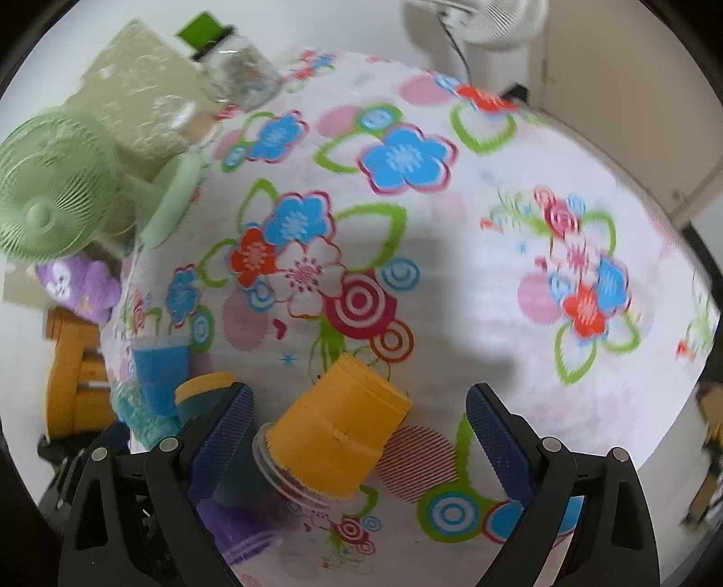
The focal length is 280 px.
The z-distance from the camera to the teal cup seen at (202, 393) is 7 inches.
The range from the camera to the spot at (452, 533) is 6 inches.
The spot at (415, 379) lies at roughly 7 inches from the camera.
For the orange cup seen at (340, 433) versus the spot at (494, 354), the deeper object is the spot at (494, 354).
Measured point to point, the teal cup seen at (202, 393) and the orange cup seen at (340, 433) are 5 inches apart.
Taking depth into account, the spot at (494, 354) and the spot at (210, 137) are 19 inches apart.
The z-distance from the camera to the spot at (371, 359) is 8 inches.
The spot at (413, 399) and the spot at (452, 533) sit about 4 inches from each other.
